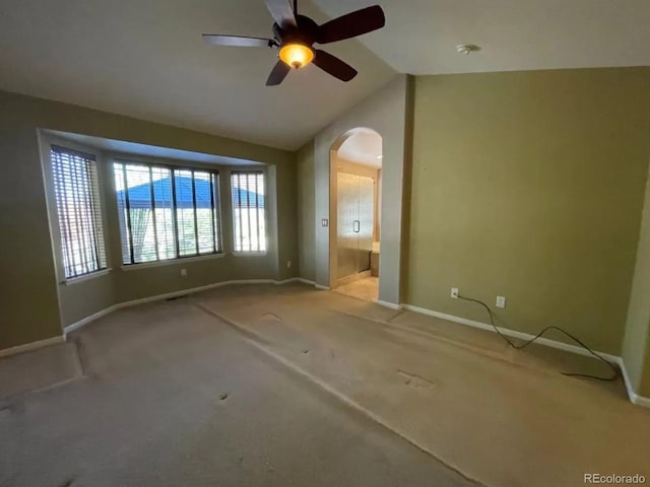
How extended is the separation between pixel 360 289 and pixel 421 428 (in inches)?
119

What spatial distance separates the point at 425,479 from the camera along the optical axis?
4.92 ft

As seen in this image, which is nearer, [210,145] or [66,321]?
[66,321]

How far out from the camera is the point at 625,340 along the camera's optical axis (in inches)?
98.9

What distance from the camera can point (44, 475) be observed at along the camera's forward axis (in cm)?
152

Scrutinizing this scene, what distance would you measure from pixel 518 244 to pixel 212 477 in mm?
3292

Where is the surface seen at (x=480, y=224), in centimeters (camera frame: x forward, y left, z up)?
(324, -178, 21)

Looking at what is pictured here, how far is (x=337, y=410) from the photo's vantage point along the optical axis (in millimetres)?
2000

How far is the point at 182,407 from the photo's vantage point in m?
2.03

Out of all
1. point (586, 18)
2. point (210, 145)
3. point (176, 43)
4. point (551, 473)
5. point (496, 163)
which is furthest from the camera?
point (210, 145)

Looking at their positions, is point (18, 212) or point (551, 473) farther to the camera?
point (18, 212)

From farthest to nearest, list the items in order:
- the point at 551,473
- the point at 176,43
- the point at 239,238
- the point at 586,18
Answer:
the point at 239,238 → the point at 176,43 → the point at 586,18 → the point at 551,473

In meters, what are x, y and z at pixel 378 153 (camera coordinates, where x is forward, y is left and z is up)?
(5.34, -1.00, 1.69)

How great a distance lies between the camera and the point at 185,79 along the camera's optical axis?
287cm

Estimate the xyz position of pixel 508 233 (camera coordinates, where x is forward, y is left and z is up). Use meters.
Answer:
(3.07, -1.98, 0.10)

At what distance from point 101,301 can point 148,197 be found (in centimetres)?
158

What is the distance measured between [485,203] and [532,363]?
166 centimetres

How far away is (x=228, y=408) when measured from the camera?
2016 mm

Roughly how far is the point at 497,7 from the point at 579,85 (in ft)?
4.27

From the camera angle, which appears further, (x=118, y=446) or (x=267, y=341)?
(x=267, y=341)

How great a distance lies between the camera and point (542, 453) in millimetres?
1658

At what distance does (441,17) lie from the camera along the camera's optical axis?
2.19 meters

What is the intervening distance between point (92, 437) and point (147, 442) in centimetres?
37
